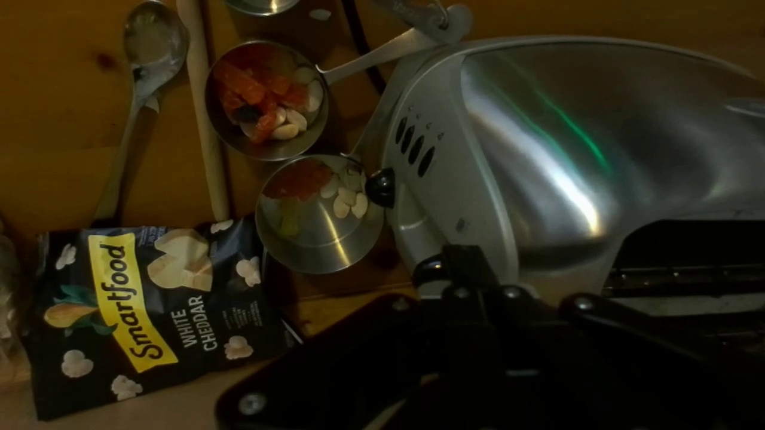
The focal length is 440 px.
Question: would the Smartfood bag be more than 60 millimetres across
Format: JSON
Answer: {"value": true}

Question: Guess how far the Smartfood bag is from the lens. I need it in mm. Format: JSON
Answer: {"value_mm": 287}

